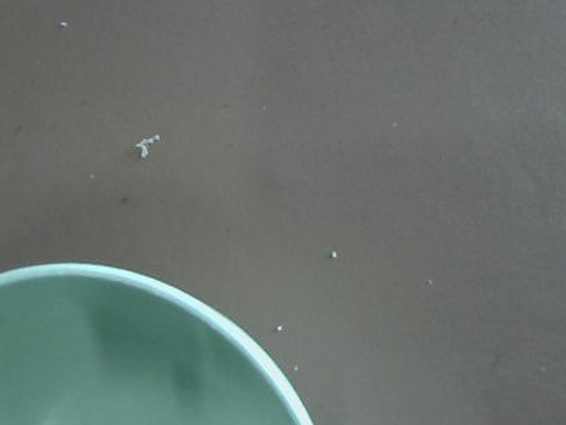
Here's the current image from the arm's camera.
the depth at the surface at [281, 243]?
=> 21.3 centimetres
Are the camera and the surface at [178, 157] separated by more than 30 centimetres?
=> nope
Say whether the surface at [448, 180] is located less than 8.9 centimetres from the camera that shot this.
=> nope
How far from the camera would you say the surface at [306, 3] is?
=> 21.5 centimetres
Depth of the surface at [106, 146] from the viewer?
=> 22.5 centimetres
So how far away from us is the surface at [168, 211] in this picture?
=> 22.0 centimetres
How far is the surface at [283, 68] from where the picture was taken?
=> 21.6 centimetres
